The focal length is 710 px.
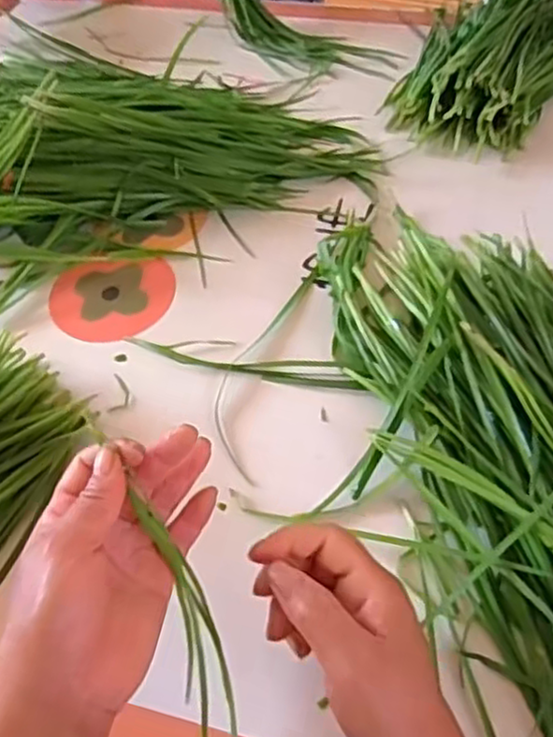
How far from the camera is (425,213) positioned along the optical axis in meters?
0.579

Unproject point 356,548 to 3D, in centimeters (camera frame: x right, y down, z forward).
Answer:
(3.6, 8.4, 33.1)

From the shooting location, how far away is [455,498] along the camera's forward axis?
1.383 ft

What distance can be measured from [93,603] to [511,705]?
21.3 cm

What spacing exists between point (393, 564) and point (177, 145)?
1.186 ft

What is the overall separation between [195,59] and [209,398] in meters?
0.430

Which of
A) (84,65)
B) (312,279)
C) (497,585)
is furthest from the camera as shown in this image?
(84,65)

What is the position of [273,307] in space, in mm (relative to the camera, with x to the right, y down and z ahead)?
(-3, -45, 522)

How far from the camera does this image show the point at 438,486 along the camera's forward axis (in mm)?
426

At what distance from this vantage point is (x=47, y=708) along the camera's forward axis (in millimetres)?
272

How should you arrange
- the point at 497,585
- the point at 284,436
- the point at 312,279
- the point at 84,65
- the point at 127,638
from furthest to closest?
the point at 84,65
the point at 312,279
the point at 284,436
the point at 497,585
the point at 127,638

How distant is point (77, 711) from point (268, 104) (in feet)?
1.880

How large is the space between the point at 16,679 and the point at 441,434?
10.51 inches

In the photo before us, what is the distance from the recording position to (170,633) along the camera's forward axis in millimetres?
326

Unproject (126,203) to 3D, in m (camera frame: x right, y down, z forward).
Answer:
(-0.120, -0.132, 0.562)

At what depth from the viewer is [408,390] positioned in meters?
0.439

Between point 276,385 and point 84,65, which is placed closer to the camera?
point 276,385

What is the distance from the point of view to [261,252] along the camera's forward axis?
1.830 feet

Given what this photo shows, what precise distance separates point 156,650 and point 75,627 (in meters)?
0.052

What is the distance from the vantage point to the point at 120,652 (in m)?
0.291

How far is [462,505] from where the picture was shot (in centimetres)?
41.9

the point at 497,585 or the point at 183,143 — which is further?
the point at 183,143

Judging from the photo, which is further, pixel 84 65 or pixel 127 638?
pixel 84 65
